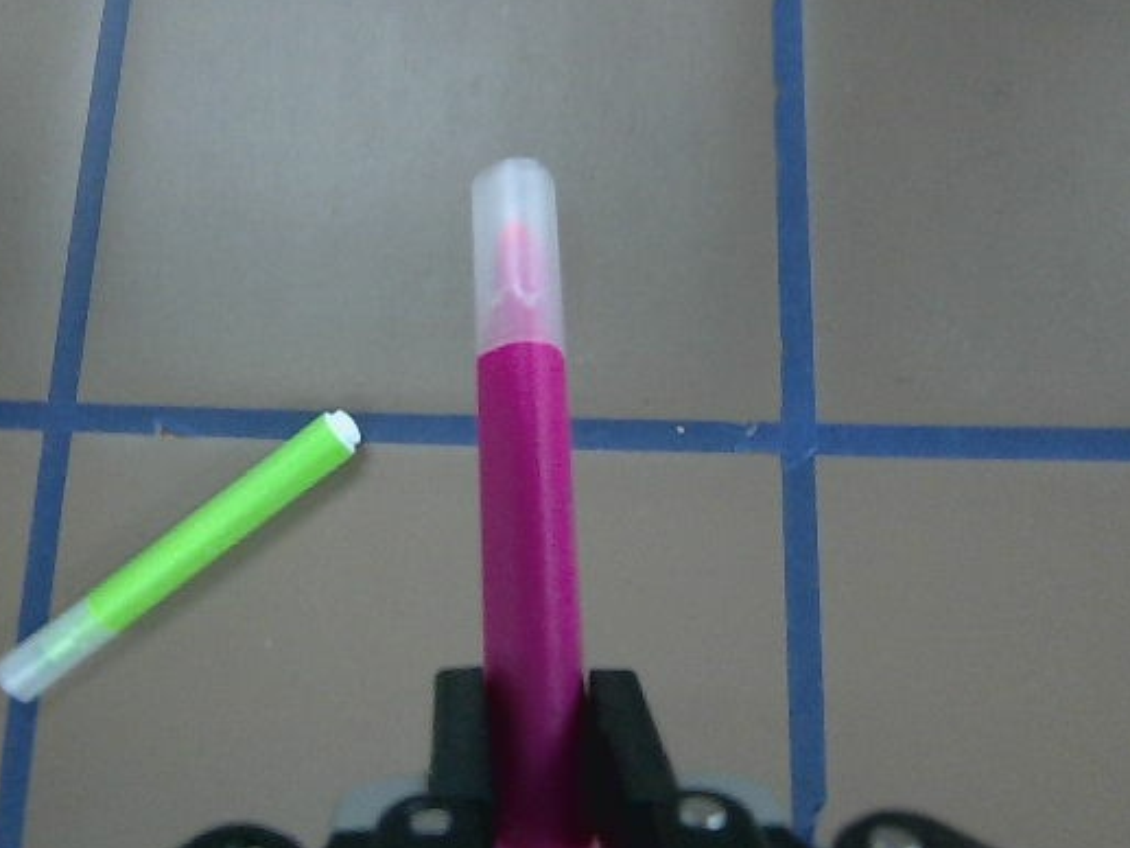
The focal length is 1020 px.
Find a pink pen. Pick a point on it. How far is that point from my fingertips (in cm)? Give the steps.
Where the fingertips would meet: at (536, 737), depth: about 16.0 cm
Pink pen: at (523, 387), depth: about 16.7 cm
Ahead = object depth - fingertip depth = 16.7 - 16.0 = 0.7 cm
Right of the fingertips: about -0.2 cm
Down from the fingertips: about -5.5 cm
Total distance = sqrt(ahead^2 + right^2 + down^2) = sqrt(0.7^2 + (-0.2)^2 + (-5.5)^2) = 5.5 cm
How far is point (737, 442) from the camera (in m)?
0.313
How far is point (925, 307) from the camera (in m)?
0.316
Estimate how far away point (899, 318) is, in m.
0.316
